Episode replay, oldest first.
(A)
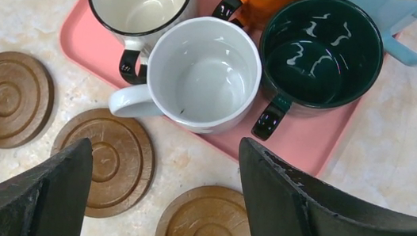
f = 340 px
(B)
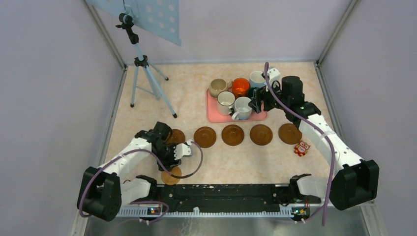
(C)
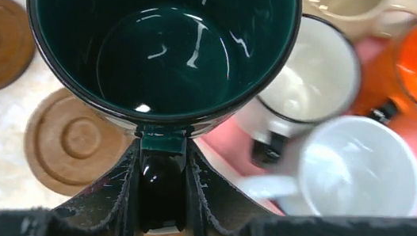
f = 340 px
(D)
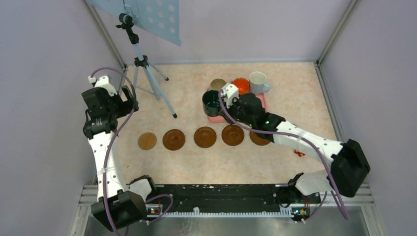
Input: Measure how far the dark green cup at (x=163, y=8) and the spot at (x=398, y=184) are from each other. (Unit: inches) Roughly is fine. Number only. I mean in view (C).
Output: 9
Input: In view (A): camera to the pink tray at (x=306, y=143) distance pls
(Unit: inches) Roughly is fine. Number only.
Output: 13
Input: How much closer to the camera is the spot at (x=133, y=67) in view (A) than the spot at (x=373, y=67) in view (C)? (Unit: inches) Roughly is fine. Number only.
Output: 2
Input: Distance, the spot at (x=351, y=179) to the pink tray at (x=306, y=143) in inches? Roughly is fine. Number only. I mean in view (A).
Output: 2
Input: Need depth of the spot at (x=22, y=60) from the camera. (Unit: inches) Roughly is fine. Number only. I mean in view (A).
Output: 14
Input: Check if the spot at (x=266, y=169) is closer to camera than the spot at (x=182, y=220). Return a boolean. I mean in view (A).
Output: true
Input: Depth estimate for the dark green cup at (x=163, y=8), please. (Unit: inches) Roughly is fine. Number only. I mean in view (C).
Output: 6
